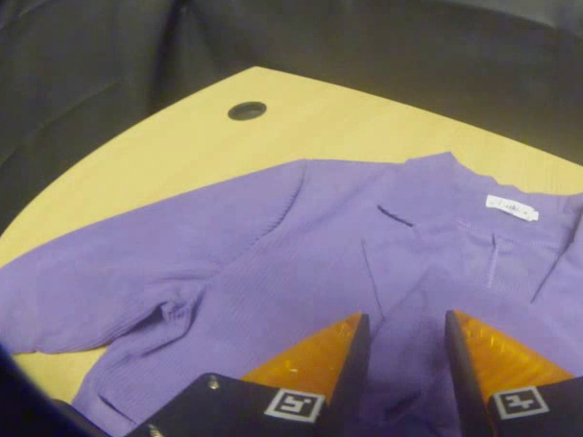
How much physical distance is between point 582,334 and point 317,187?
24.2 cm

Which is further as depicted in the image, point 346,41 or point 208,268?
point 346,41

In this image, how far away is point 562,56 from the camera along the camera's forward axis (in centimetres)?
18.1

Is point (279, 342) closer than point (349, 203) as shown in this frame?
Yes

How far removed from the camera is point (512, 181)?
243 mm

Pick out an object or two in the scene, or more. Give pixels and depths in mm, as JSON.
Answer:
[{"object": "flat purple knitted cardigan", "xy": [328, 262], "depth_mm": 205}, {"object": "black cloth wall", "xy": [463, 22], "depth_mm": 236}]

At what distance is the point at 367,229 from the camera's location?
0.220 m

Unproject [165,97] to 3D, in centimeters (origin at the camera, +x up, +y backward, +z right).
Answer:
(31.5, -68.6, -34.7)

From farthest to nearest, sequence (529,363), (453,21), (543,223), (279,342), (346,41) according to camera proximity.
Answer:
(346,41), (453,21), (543,223), (279,342), (529,363)

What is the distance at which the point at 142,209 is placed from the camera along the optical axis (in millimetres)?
256

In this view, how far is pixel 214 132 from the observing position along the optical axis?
1.146ft

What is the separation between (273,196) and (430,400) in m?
0.199

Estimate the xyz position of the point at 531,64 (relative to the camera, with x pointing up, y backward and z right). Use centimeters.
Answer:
(18.8, -21.4, 24.2)

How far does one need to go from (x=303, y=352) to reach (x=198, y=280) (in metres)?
0.112

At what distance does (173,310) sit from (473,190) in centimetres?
26.5

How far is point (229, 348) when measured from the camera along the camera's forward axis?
0.568 feet

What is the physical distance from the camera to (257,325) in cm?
18.0

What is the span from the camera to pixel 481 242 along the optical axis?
0.200m
